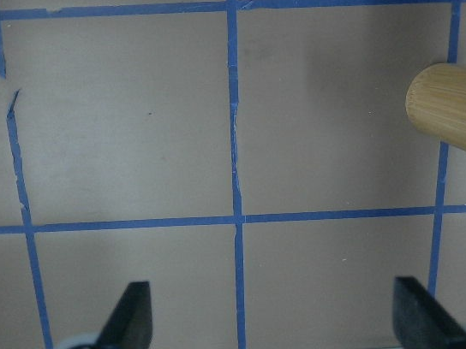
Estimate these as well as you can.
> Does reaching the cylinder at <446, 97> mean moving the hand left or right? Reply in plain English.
Relative to my fingers, the cylinder at <446, 97> is on my right.
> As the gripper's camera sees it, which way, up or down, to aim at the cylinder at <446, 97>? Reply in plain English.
To point straight at the cylinder at <446, 97>, the robot's hand shifts in its camera picture up.
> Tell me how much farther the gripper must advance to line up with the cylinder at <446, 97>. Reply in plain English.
Ignoring sideways offset, the cylinder at <446, 97> is ahead of the fingertips along the gripper's axis by 214 mm.
